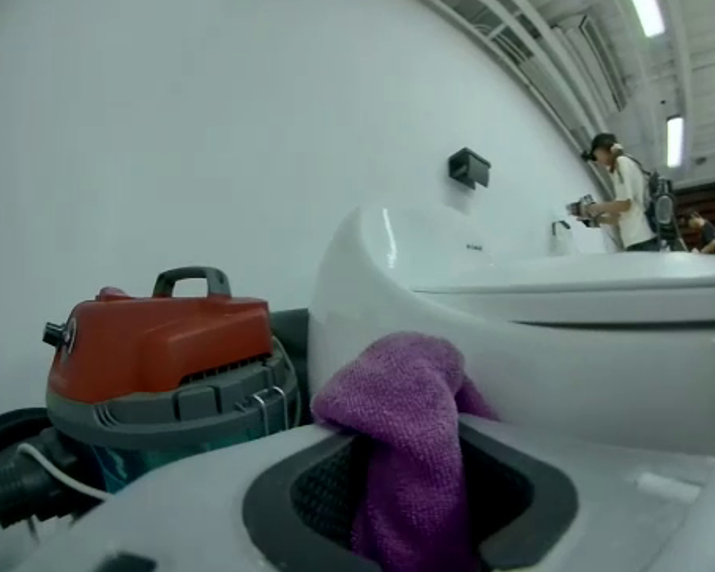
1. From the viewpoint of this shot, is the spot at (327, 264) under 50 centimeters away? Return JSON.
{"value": true}
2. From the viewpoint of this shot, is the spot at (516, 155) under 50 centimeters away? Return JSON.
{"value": false}
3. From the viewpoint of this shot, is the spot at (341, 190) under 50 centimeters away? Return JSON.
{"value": false}
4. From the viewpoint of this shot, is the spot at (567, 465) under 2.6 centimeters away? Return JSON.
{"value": false}
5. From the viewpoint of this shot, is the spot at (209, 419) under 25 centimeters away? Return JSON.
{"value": true}
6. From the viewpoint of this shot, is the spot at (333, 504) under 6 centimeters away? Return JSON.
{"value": false}
